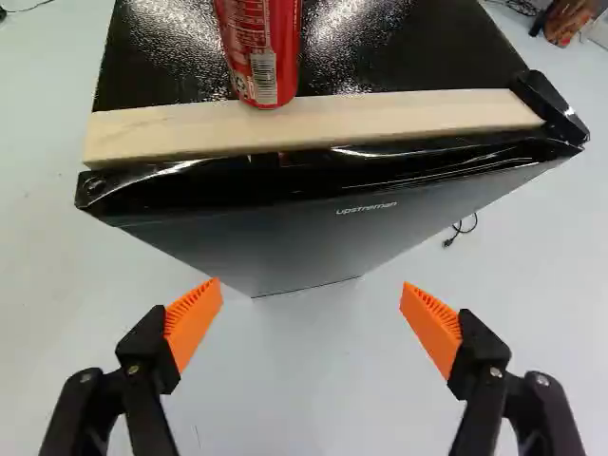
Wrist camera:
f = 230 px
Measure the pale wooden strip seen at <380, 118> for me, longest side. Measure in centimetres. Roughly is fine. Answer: 43
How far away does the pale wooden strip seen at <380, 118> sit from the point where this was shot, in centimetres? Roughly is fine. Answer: 21
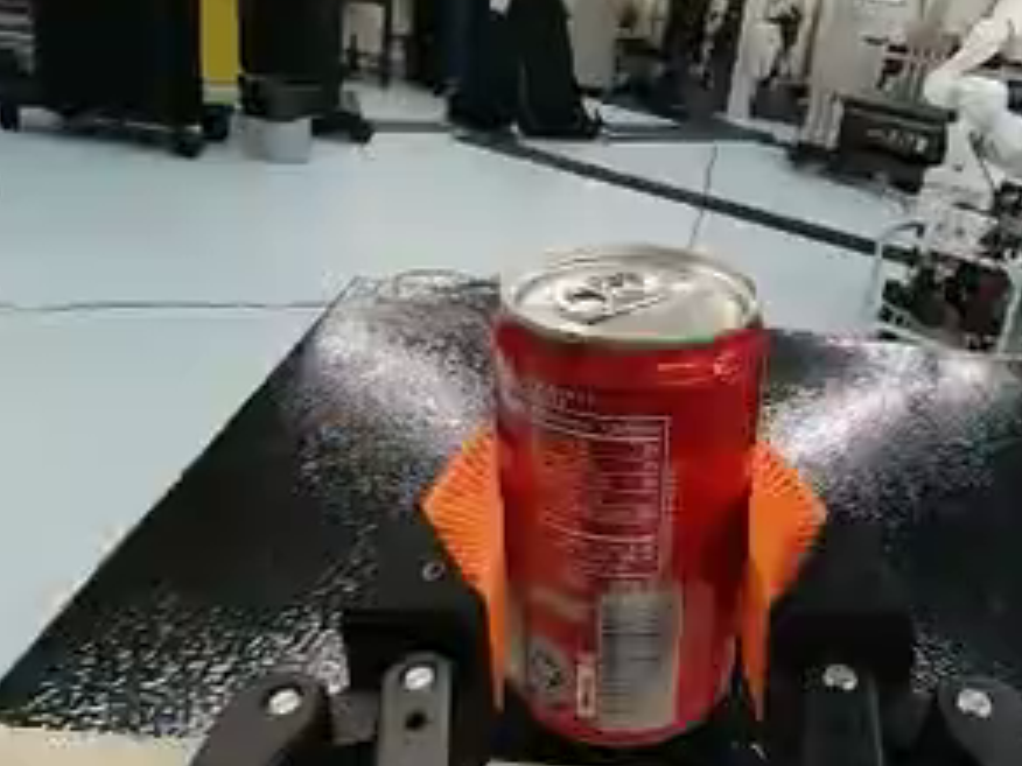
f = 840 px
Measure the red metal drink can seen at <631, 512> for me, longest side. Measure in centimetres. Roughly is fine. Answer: 11
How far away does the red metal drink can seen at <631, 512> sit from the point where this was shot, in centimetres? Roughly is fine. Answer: 17
